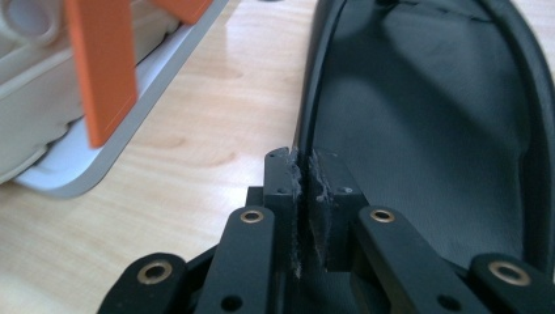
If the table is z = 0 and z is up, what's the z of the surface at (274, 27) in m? 0.000 m
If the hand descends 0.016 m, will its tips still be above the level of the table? Yes
